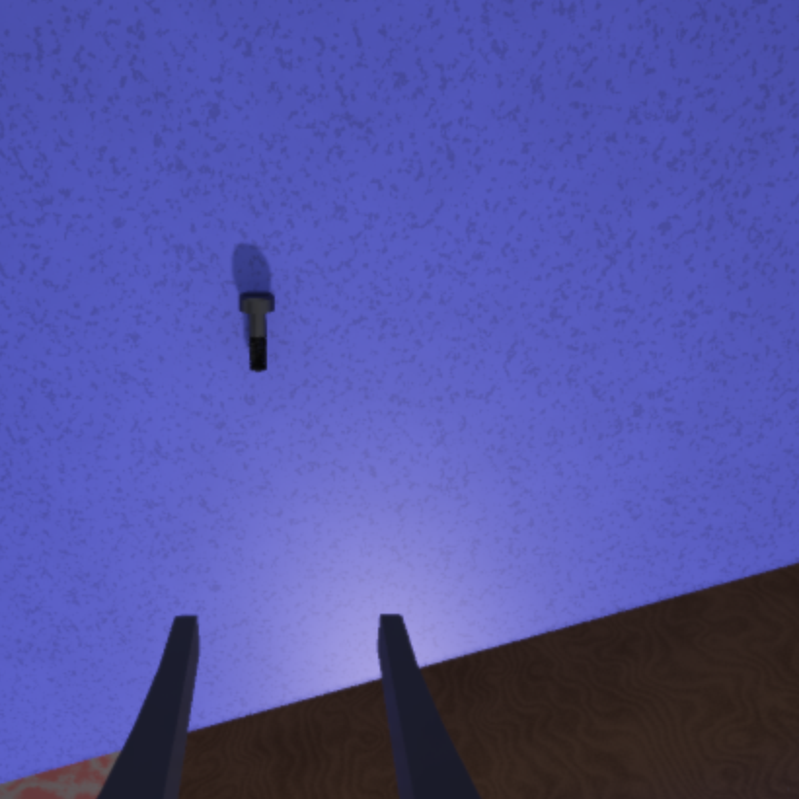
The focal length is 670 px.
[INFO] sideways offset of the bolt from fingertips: left 19 millimeters
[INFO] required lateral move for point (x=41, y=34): left
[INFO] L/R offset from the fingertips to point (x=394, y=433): right 73 millimeters
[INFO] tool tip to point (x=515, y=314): 341 millimeters
